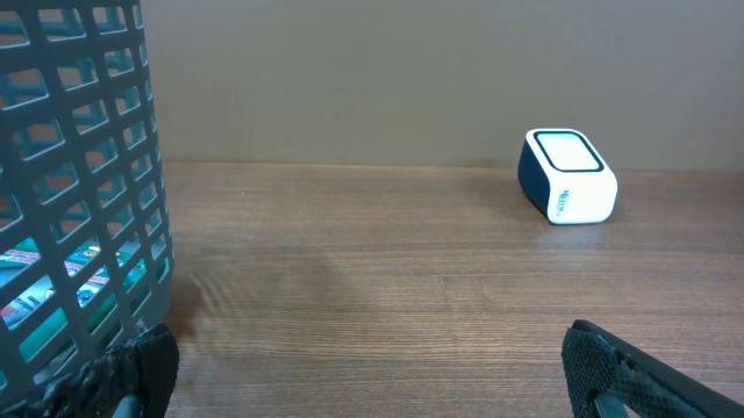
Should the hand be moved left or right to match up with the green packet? left
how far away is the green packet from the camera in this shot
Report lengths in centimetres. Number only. 18.3
